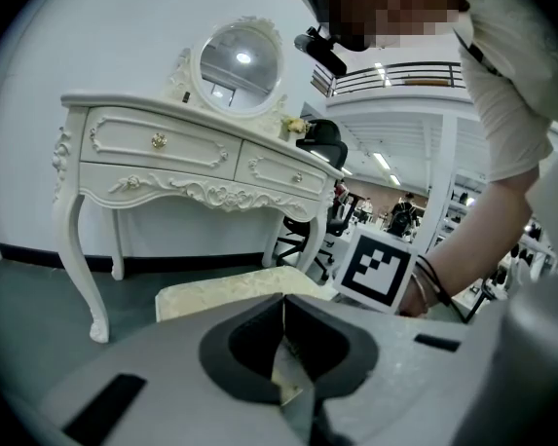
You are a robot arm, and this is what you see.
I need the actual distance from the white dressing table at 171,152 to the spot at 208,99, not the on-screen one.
roughly 50.3cm
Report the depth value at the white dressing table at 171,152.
roughly 27.6cm
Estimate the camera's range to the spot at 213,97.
roughly 54.2cm
